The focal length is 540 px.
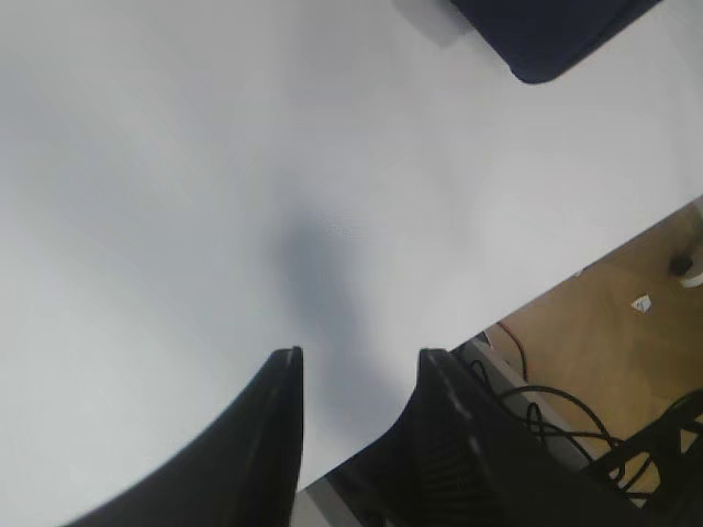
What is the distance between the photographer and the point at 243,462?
75mm

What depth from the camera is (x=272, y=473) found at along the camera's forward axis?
0.276 feet

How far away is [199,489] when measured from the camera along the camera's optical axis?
0.224 ft

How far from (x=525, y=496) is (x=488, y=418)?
0.83 inches

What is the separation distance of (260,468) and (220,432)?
1.1cm

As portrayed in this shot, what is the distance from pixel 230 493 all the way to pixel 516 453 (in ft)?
0.130

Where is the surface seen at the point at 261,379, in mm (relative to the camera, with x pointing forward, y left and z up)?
(100, 17, -25)

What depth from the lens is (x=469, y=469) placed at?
0.077 metres

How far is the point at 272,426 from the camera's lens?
0.086 metres

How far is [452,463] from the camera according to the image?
0.290 feet

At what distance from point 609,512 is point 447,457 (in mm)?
33

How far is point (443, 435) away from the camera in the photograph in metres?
0.094

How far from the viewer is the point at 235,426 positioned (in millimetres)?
84

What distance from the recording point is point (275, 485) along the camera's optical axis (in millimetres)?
86

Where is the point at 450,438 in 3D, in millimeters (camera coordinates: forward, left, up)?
(89, -16, -32)

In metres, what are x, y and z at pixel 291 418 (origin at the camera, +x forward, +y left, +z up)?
(0.099, 0.011, -0.032)
